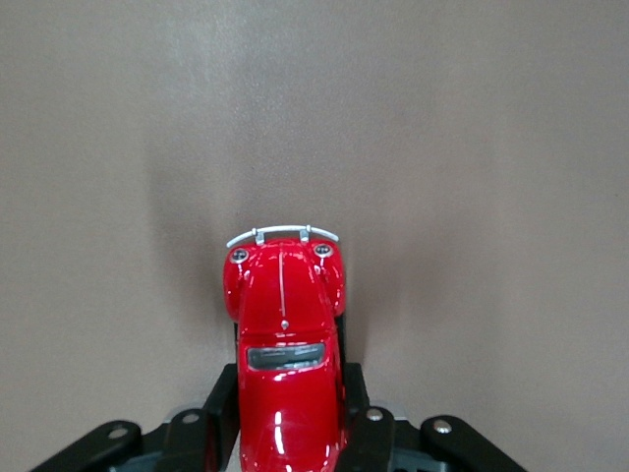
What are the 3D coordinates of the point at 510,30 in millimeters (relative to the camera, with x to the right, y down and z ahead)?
(77, -83, 150)

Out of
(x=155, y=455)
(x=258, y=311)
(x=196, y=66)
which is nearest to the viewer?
(x=155, y=455)

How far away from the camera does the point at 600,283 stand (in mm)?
164

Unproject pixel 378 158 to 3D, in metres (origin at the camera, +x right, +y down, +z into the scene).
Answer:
(0.025, -0.033, 0.154)

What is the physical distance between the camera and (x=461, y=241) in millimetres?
159

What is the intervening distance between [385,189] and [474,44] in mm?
67

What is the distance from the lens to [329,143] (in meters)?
0.15

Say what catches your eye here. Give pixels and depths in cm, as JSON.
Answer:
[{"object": "red beetle toy", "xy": [285, 344], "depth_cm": 12.4}]

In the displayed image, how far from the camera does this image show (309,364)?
0.407ft

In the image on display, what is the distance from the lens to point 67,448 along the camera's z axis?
0.10m

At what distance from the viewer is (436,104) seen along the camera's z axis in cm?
15.3

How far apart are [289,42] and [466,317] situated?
5.28 inches

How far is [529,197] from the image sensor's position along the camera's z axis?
0.16 meters

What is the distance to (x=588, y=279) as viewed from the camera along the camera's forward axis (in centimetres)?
16.3

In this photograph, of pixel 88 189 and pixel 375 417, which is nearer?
pixel 375 417

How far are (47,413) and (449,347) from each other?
17.5 cm

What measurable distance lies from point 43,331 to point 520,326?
0.666 feet

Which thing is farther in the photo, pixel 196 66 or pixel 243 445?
pixel 196 66
